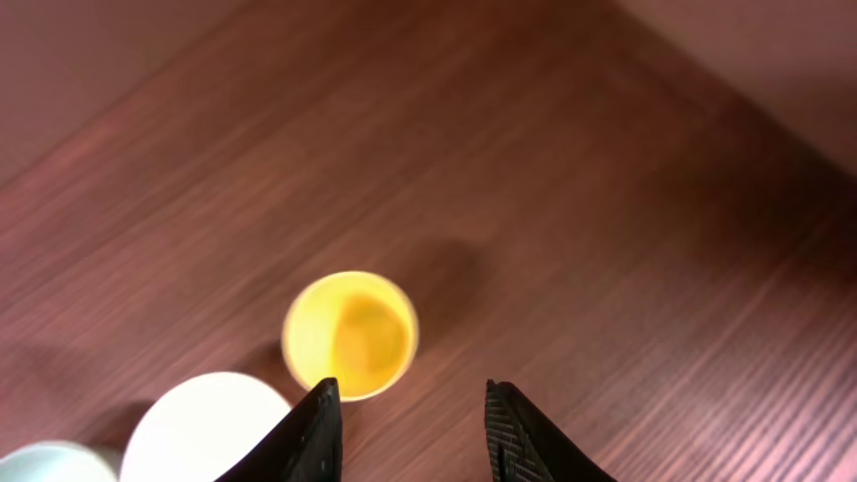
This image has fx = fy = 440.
the light blue bowl @ x=48, y=461 along-axis offset from the fingertips:
13.1 cm.
left-right and up-down from the gripper's centerline to the light blue bowl @ x=48, y=461:
Left by 25.7 cm, down by 18.9 cm.
